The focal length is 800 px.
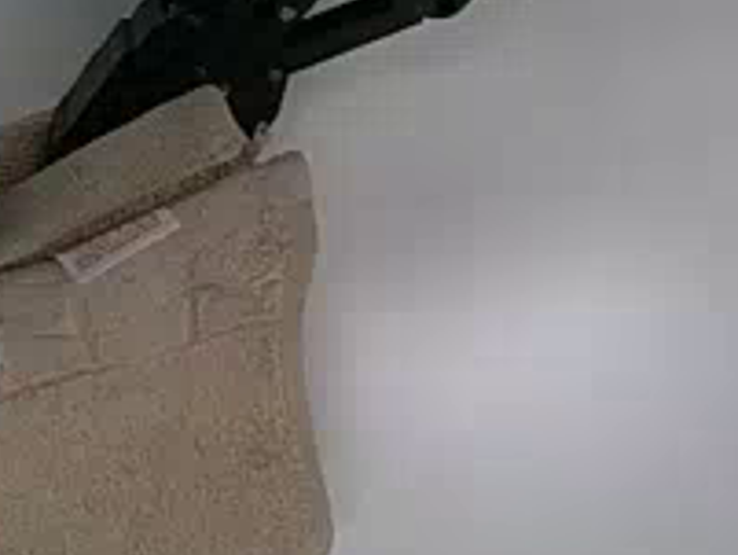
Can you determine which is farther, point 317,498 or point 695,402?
point 695,402

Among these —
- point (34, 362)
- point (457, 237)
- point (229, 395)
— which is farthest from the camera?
point (457, 237)

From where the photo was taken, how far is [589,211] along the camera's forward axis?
35.1cm

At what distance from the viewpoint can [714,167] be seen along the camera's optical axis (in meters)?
0.373

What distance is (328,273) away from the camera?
1.003ft

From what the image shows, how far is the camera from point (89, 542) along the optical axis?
26.9cm

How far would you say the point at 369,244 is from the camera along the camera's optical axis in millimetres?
309

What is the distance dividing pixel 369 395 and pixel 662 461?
7.23 inches

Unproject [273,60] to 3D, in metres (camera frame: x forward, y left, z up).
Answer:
(0.226, 0.028, 0.062)

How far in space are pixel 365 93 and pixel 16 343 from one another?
14.7 centimetres

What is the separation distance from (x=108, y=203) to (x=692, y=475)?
35.6 cm

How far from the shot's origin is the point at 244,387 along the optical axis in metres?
0.282

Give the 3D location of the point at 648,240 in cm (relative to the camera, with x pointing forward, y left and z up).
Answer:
(37.1, -12.2, 1.6)

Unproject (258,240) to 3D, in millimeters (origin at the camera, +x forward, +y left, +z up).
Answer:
(254, 36, 12)

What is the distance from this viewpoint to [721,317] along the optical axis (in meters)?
0.410

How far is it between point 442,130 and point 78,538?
198mm

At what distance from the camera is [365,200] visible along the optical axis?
0.991 feet

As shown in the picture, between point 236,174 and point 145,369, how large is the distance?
73mm

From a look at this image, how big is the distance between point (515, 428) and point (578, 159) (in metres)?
0.125

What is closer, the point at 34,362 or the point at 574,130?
the point at 34,362

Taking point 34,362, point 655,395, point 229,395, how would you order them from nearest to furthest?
point 34,362, point 229,395, point 655,395

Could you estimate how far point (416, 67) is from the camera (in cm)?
29.2
